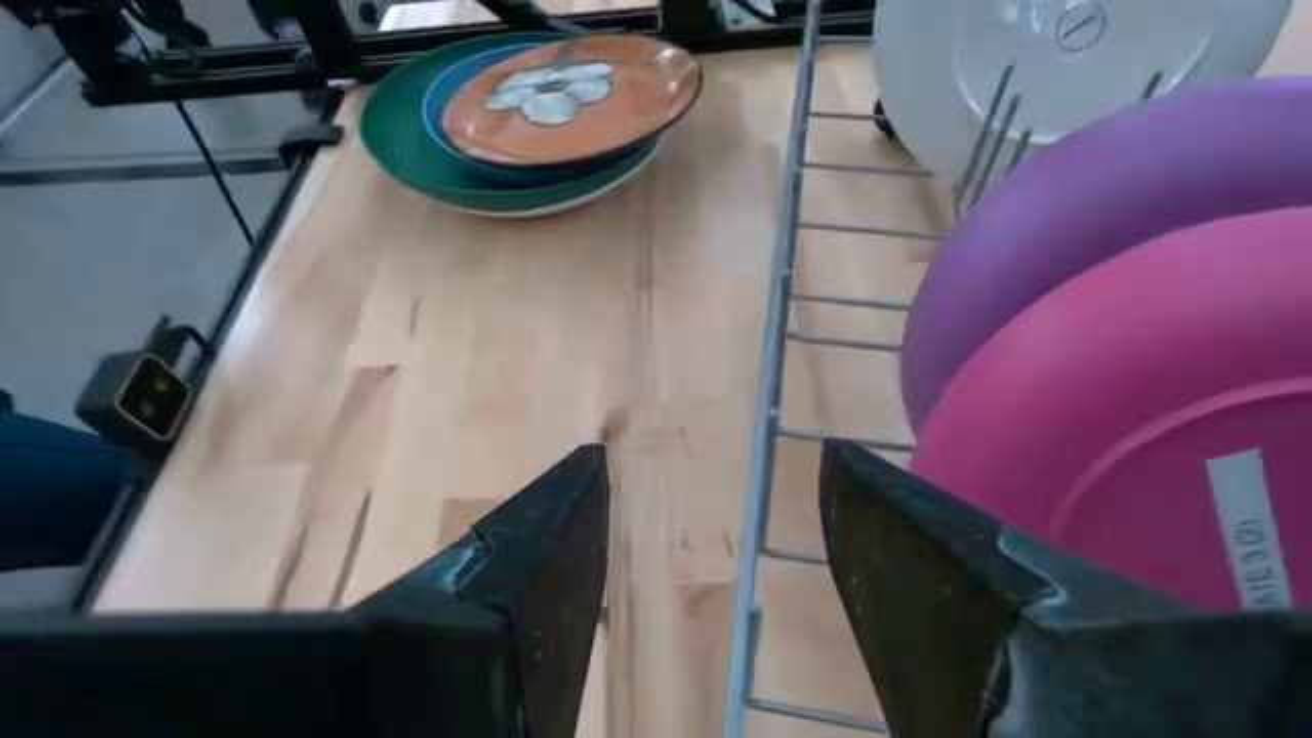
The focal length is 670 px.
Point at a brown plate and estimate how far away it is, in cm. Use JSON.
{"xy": [562, 105], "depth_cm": 53.3}
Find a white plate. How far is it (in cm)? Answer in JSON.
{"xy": [1087, 48], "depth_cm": 38.4}
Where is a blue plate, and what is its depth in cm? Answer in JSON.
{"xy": [507, 175], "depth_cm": 50.6}
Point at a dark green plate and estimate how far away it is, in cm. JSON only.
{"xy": [425, 167], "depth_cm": 52.8}
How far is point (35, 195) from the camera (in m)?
1.872
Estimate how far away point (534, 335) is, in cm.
45.5
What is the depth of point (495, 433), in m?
0.409
